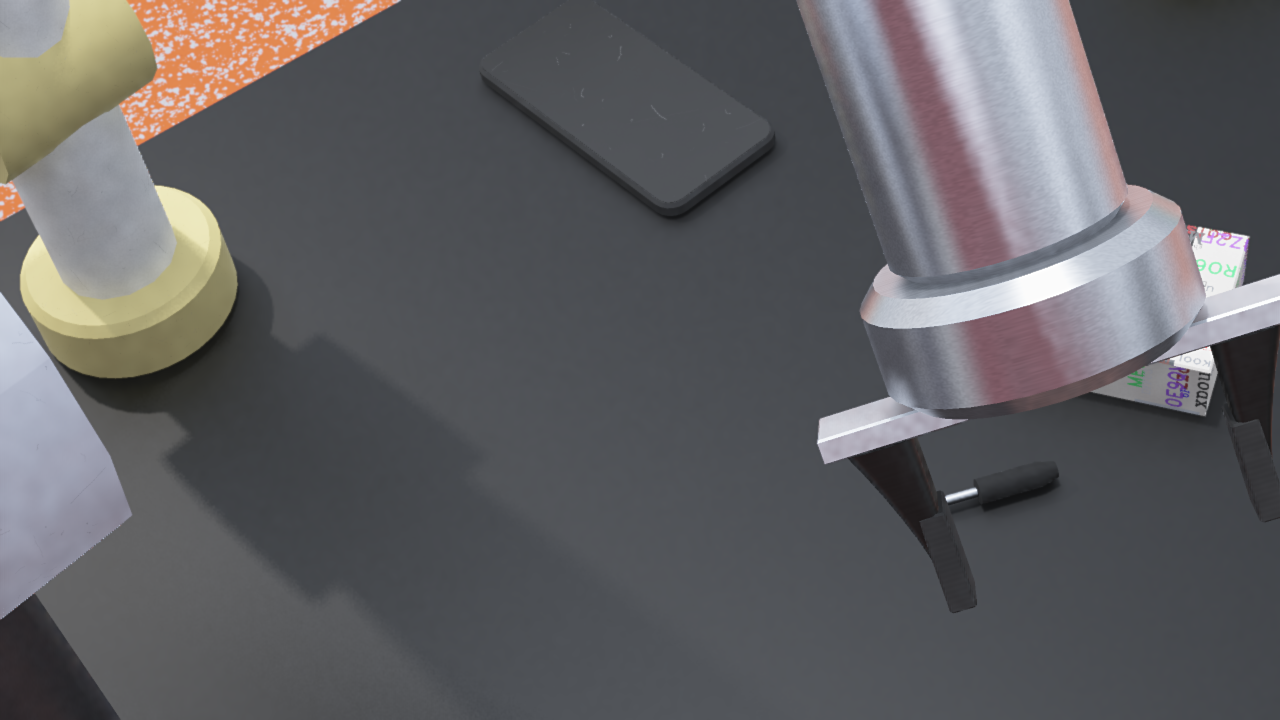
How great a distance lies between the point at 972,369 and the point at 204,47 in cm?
208.9

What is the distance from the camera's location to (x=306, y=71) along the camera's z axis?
1064 millimetres

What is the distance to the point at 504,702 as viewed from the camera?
823 millimetres

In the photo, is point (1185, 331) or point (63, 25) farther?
point (63, 25)

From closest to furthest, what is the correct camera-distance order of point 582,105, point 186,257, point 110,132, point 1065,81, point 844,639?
point 1065,81, point 844,639, point 110,132, point 186,257, point 582,105

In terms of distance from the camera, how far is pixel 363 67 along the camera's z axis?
41.74 inches

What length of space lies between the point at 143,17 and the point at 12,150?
1.693 m

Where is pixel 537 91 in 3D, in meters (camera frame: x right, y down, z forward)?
(-0.048, -0.126, 1.022)

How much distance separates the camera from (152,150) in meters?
1.042

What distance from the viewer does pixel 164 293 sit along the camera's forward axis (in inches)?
36.71

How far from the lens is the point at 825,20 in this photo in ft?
1.435

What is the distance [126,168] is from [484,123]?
0.192 meters

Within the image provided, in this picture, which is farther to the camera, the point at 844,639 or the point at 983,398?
the point at 844,639

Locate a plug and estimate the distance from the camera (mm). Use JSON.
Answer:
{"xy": [1008, 482], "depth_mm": 846}

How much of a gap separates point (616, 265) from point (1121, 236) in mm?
531

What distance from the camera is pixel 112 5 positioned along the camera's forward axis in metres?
0.845

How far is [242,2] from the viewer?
2464 millimetres

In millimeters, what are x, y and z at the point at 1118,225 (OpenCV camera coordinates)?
(98, -28, 444)
